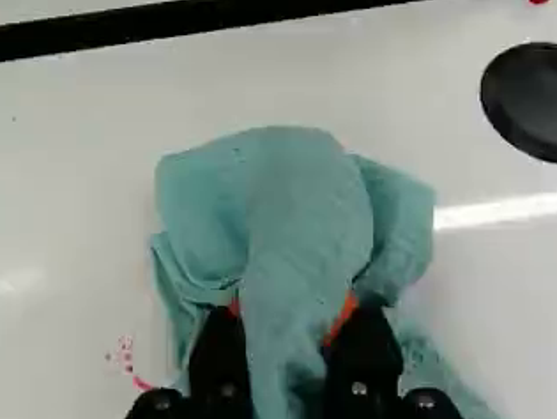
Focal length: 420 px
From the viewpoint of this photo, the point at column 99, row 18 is 290 mm away.
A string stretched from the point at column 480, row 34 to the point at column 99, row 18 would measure 254 mm.
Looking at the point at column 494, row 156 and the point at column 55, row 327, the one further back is the point at column 494, row 156.
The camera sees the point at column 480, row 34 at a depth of 279 mm.
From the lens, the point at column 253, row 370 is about 120 mm away.
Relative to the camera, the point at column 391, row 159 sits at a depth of 243 mm.
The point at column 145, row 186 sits 241 mm from the camera.
